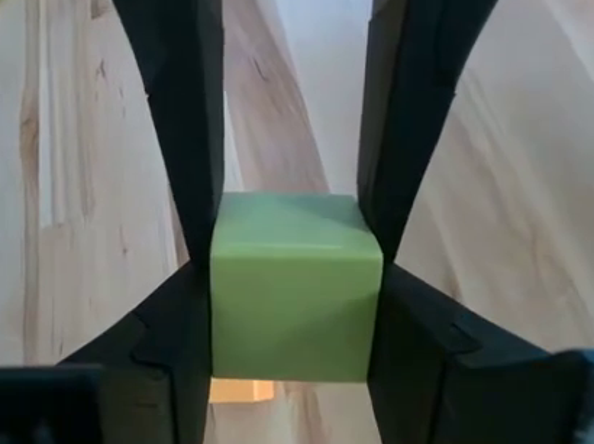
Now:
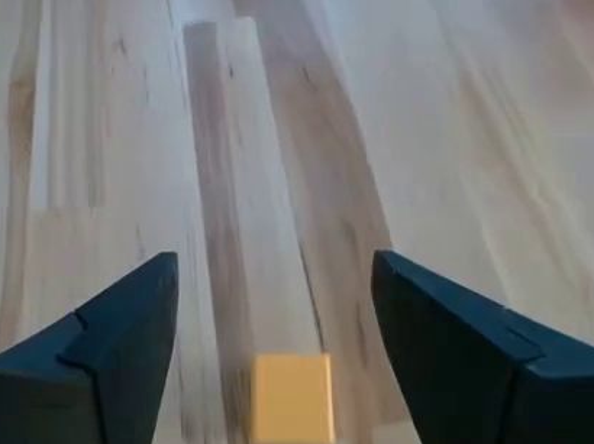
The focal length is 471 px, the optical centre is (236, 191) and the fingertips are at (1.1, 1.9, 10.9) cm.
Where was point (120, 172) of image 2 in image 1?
[106, 184]
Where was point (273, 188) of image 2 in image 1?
[229, 175]
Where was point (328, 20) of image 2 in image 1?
[278, 10]
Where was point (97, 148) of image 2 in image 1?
[87, 166]
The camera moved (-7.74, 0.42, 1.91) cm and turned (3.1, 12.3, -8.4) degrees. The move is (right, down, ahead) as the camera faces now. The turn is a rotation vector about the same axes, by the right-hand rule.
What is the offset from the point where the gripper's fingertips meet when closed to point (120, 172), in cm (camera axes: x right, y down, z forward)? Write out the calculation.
Same point in image 1: (106, 184)
Lens distortion: small
With the camera's turn undone = (106, 184) rotated by (-3.1, -12.3, 8.4) degrees = (-10, 182)
Parallax in x = -10 − 120 = -130 px
Pixels from centre = -10 − 236 = -246 px
Depth = (focal length × move right − pixels from centre × move ahead) / parallax = (471 × (-7.74) − (-246) × 1.91) / (-130) = (-3645.54 − (-469.86)) / (-130) = -3175.68 / (-130) = 24.4 cm
Right of the camera = (x − centre x) × depth / focal length = (120 − 236) × 24.4 / 471 = -6.0 cm
Down from the camera = (y − centre y) × depth / focal length = (172 − 191) × 24.4 / 471 = -1.0 cm
Offset = (right, down, depth) − fingertips = (-6.0, -1.0, 24.4) − (1.1, 1.9, 10.9) = (-7.1, -2.9, 13.5) cm
Between the fingers? no
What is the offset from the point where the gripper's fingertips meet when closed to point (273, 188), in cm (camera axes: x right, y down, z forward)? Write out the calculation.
Same point in image 1: (229, 175)
Lens distortion: small
With the camera's turn undone = (229, 175) rotated by (-3.1, -12.3, 8.4) degrees = (127, 192)
Parallax in x = 127 − 273 = -146 px
Pixels from centre = 127 − 236 = -109 px
Depth = (focal length × move right − pixels from centre × move ahead) / parallax = (471 × (-7.74) − (-109) × 1.91) / (-146) = (-3645.54 − (-208.19)) / (-146) = -3437.35 / (-146) = 23.5 cm
Right of the camera = (x − centre x) × depth / focal length = (273 − 236) × 23.5 / 471 = 1.8 cm
Down from the camera = (y − centre y) × depth / focal length = (188 − 191) × 23.5 / 471 = -0.1 cm
Offset = (right, down, depth) − fingertips = (1.8, -0.1, 23.5) − (1.1, 1.9, 10.9) = (0.7, -2.0, 12.6) cm
Between the fingers? no
